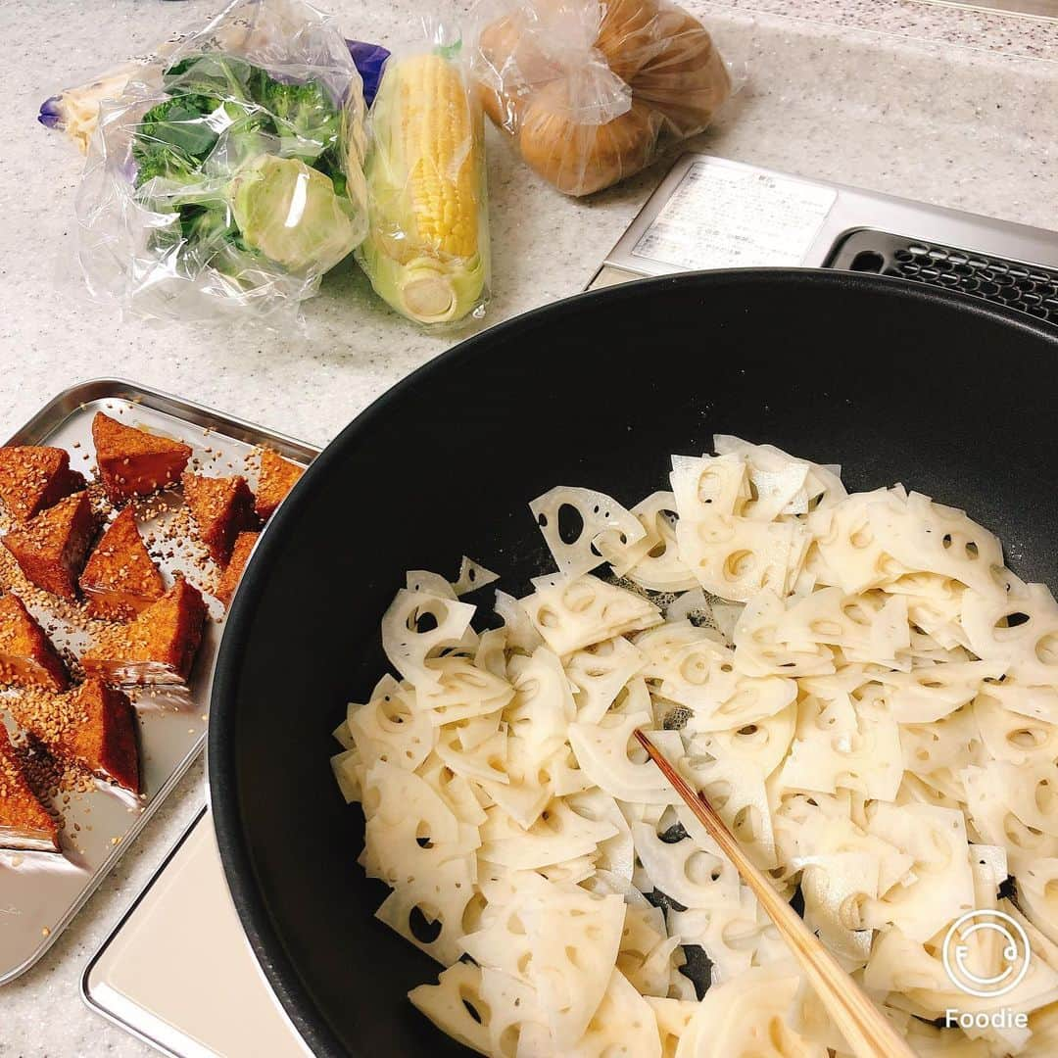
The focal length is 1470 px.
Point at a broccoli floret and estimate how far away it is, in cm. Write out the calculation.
Pixel: (242, 168)
Edges: (164, 81), (335, 262)
Size in the image = √((335 − 164)² + (262 − 81)²) = 249 px
Real size ≈ 14.5 cm
Depth = focal length × real size ÷ size in the image = 1470 × 14.5 ÷ 249 = 85.6 cm
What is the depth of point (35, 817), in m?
0.727
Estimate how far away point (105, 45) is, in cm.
112.4
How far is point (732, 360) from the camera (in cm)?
78.2
